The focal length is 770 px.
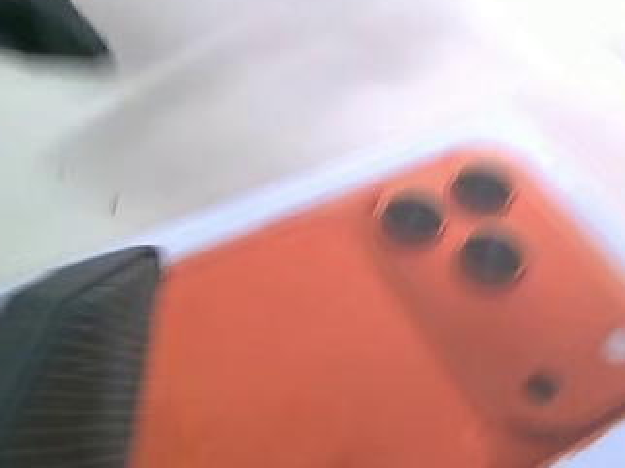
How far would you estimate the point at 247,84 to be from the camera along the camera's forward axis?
260mm

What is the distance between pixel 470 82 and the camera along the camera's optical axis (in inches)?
10.30

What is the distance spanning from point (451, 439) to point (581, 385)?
0.030m

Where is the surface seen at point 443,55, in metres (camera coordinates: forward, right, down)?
(0.271, 0.047, -0.064)

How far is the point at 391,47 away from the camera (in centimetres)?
27.4

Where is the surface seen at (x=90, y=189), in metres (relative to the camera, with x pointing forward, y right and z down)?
(0.232, -0.066, -0.013)

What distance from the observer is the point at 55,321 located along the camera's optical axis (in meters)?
0.074

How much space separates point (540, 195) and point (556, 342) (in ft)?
0.137

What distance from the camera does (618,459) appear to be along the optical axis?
0.460 ft

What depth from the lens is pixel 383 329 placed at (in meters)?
0.156

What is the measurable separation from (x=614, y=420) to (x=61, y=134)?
184mm

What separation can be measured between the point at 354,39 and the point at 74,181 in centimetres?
11.0

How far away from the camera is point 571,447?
140 millimetres

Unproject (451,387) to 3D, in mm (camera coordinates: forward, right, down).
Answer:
(148, 27, 30)

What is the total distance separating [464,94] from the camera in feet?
0.845

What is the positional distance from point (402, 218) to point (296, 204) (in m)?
0.025

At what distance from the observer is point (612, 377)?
0.150 meters
